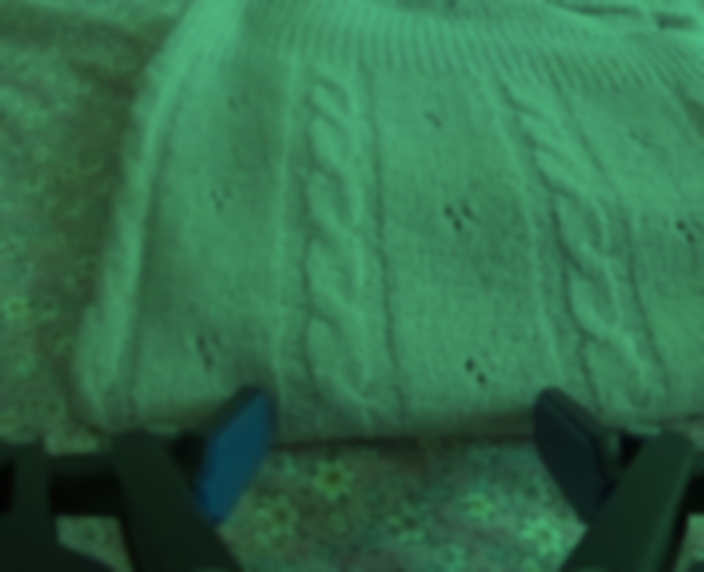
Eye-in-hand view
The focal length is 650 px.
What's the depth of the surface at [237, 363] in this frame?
0.168 meters.
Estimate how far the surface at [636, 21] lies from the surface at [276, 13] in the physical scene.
0.183 meters.
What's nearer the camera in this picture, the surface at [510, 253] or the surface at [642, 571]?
The surface at [642, 571].
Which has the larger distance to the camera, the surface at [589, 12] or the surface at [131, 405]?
The surface at [589, 12].
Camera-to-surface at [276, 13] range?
0.275 meters.
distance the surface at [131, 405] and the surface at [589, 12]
0.291 meters.
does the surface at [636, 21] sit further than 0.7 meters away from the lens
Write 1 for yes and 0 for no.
0
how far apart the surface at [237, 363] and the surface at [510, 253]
0.083 meters.
